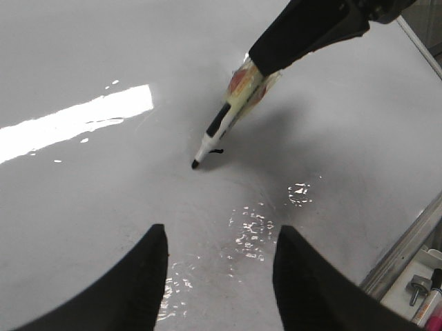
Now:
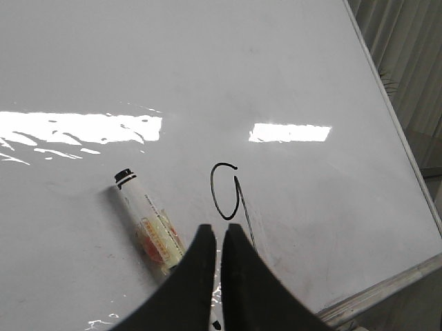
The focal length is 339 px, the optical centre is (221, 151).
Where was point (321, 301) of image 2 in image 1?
[366, 262]
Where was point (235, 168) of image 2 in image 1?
[221, 152]
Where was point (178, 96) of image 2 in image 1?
[122, 89]
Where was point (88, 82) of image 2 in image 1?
out of view
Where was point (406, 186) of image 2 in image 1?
[425, 86]
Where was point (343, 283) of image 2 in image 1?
[385, 230]
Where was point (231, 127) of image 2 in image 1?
[202, 102]
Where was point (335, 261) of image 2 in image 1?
[369, 209]
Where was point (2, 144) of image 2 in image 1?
out of view
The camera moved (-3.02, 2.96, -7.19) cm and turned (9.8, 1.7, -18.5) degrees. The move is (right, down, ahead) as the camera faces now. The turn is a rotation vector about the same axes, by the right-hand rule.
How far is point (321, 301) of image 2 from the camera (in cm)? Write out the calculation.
In image 1: (366, 262)
Lens distortion: small
Without the rotation = (366, 262) rotated by (-9.8, -1.7, 18.5) degrees = (311, 371)
Disparity in y = 371 − 301 = 70 px
Pixels from centre = 371 − 151 = 220 px
Depth = (focal length × move down − pixels from centre × move ahead) / disparity = (339 × 2.96 − 220 × (-7.19)) / 70 = (1003.44 − (-1581.8)) / 70 = 2585.24 / 70 = 36.9 cm
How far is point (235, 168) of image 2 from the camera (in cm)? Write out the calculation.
In image 1: (221, 152)
Lens distortion: small
Without the rotation = (221, 152) rotated by (-9.8, -1.7, 18.5) degrees = (201, 208)
Disparity in y = 208 − 168 = 40 px
Pixels from centre = 208 − 151 = 57 px
Depth = (focal length × move down − pixels from centre × move ahead) / disparity = (339 × 2.96 − 57 × (-7.19)) / 40 = (1003.44 − (-409.83)) / 40 = 1413.27 / 40 = 35.3 cm
